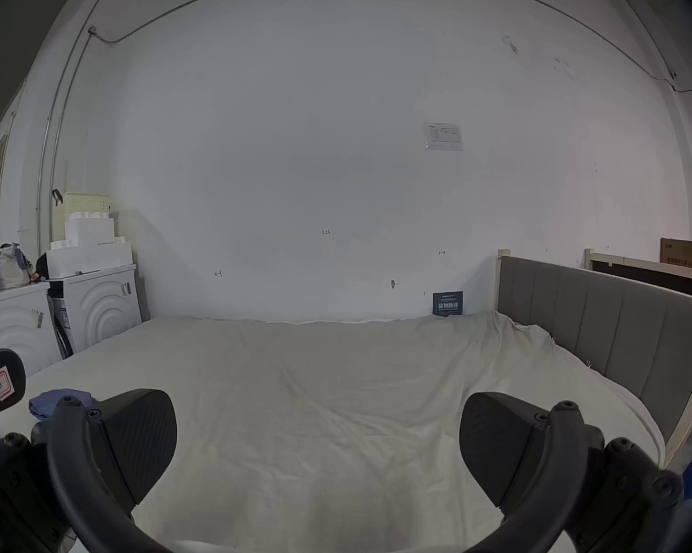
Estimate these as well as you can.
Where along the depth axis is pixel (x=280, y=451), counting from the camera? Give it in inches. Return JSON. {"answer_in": 17.4}
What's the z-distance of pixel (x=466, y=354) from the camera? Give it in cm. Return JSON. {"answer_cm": 80.7}
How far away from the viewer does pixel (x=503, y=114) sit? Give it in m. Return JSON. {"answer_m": 1.160}
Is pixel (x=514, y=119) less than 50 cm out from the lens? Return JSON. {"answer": false}
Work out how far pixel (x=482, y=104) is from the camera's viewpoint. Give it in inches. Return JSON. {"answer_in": 45.6}
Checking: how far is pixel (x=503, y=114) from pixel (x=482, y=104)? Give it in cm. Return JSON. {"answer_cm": 15.1}
